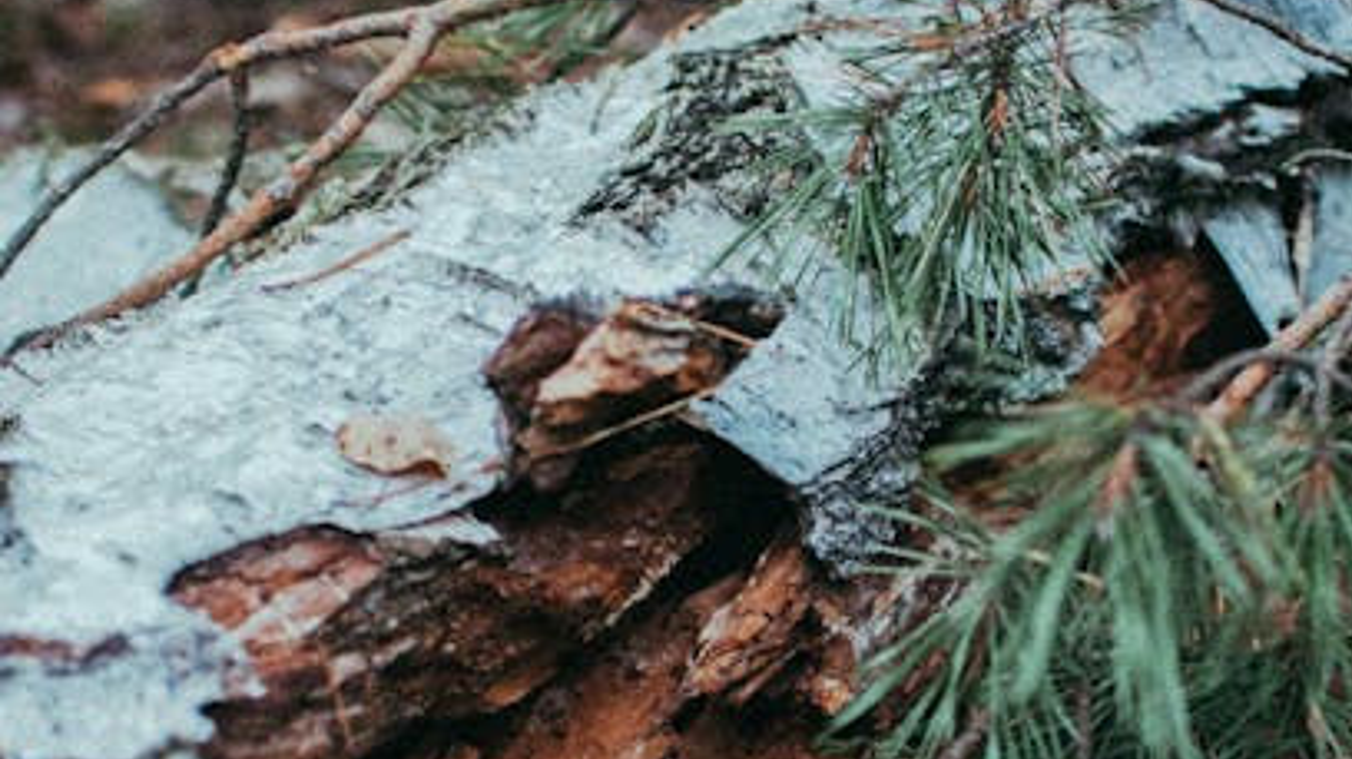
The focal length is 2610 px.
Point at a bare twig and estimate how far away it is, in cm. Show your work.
Pixel: (233, 150)
Endpoints: (217, 230), (246, 71)
Size in pixels = √((246 - 217)² + (230 - 71)²) = 162 px
Actual size ≈ 4.2 cm
Depth = focal length · actual size / size in pixels = 2610 · 4.2 / 162 = 67.7 cm
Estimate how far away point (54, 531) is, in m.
0.54
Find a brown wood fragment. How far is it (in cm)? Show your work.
Pixel: (439, 611)
Endpoints: (220, 704), (730, 492)
Size in pixels = √((730 - 220)² + (704 - 492)²) = 552 px
Actual size ≈ 12.0 cm
Depth = focal length · actual size / size in pixels = 2610 · 12.0 / 552 = 56.7 cm
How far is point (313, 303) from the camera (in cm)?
60.0
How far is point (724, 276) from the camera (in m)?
0.60
